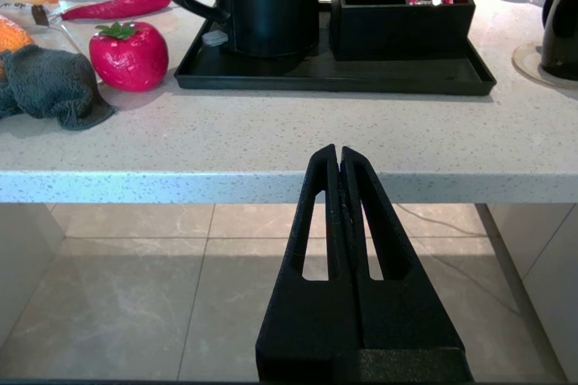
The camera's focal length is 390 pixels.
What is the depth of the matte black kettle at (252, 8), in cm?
48.7
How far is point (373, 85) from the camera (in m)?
0.44
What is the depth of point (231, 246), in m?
1.44
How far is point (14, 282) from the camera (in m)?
1.23
